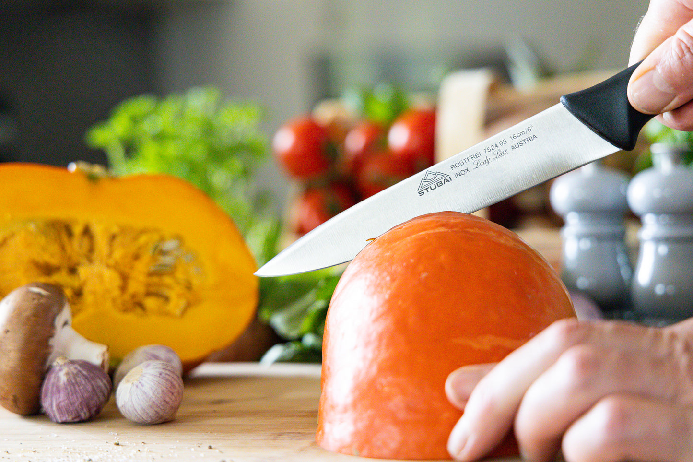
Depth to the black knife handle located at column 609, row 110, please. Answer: 44.7 cm
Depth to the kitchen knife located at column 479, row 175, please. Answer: 45.6 cm
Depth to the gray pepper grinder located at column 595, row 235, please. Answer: 56.9 cm
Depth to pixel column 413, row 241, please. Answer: 39.7 cm
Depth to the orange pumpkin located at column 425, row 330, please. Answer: 37.4 cm
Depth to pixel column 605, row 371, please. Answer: 34.2 cm
